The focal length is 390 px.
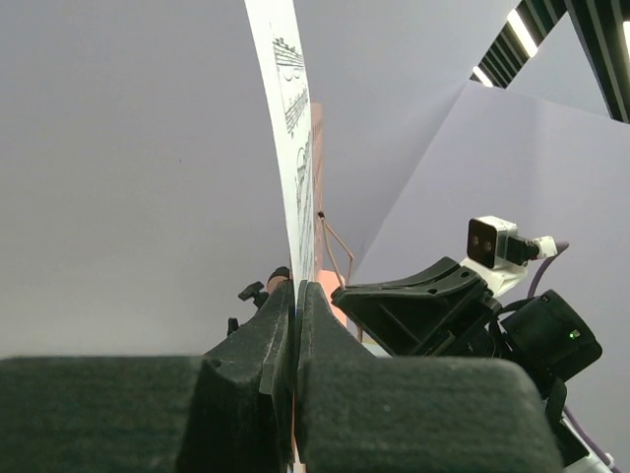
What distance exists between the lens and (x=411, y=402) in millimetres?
32

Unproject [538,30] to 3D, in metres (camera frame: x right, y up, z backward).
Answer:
(1.542, 1.474, -2.664)

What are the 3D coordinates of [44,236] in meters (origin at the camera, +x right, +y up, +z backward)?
(-0.458, 0.007, -0.639)

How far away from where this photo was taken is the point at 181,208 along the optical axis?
73.8 cm

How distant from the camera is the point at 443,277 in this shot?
0.344 m

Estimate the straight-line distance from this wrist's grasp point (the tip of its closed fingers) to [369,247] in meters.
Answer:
0.997

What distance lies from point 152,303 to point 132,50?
501 millimetres

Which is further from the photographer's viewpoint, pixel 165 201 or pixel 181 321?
pixel 181 321

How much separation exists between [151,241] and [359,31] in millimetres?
570

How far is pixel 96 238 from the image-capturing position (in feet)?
2.249

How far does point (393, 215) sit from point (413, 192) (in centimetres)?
8.7

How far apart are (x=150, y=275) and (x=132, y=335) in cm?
16.7

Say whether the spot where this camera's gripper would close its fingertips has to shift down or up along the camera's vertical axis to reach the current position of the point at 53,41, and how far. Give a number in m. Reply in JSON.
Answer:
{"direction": "up", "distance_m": 0.283}

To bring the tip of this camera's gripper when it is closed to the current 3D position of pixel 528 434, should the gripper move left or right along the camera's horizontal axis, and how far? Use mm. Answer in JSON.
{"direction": "right", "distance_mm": 23}

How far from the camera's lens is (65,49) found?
1.691 ft

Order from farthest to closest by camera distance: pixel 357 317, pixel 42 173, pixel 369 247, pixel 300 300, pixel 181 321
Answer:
1. pixel 369 247
2. pixel 181 321
3. pixel 42 173
4. pixel 357 317
5. pixel 300 300

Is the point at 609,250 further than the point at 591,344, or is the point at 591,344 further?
the point at 609,250

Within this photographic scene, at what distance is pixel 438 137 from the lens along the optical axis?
3.293 ft

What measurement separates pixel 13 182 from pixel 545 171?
3.167ft

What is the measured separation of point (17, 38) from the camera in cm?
48.6

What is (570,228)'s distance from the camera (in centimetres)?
75.8

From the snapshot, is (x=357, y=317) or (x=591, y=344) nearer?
(x=357, y=317)

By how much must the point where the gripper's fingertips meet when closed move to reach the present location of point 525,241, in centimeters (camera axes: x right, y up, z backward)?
(18.3, 1.8, -17.7)

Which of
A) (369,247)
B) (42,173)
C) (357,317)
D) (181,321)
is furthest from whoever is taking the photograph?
(369,247)

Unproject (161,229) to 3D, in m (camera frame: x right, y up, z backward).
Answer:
(-0.302, 0.024, -0.742)

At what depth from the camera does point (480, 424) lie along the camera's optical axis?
31 millimetres

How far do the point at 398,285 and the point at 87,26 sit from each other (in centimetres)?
53.2
